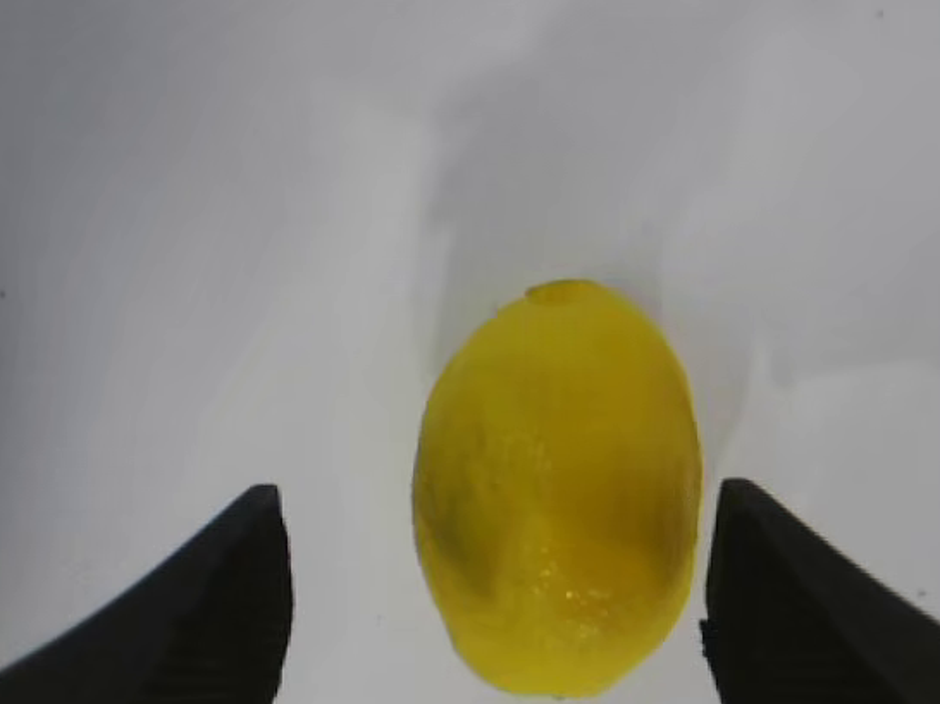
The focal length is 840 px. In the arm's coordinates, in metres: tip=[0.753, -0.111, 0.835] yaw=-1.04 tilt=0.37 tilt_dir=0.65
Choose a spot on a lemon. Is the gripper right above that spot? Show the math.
Lemon: pixel (558, 487)
Spot straight below the gripper: (493, 540)
Gap right in the picture ≈ 0.010 m
Gap up in the picture ≈ 0.008 m
Picture right, in the arm's axes = (cos(yaw), sin(yaw)) = (cos(-1.04), sin(-1.04)) = (0.506, -0.862)
Picture up, in the arm's axes = (-sin(yaw), cos(yaw)) = (0.862, 0.506)
Move = gap right · picture right + gap up · picture up = 0.010 · (0.506, -0.862) + 0.008 · (0.862, 0.506) = (0.012, -0.005) m
Target = tip + move = (0.753, -0.111) + (0.012, -0.005) = (0.765, -0.116) m
Length of the move = √(0.012² + (-0.005)²) = 0.013 m
Lined up (within 0.02 m)? 0.013 < 0.02, so yes
